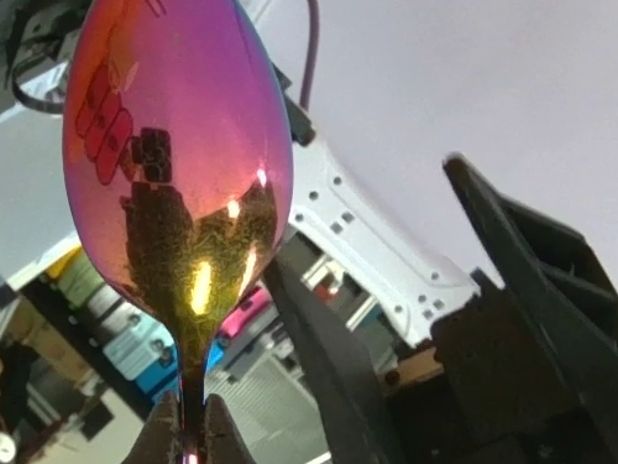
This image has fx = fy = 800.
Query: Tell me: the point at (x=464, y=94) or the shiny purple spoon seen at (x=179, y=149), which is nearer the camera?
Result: shiny purple spoon seen at (x=179, y=149)
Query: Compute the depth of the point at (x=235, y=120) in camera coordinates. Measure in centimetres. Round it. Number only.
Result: 12
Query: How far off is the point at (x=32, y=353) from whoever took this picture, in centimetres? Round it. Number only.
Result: 413
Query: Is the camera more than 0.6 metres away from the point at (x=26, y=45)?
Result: No
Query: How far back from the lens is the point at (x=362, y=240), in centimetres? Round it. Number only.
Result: 56
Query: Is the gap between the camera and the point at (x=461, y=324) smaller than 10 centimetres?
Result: No
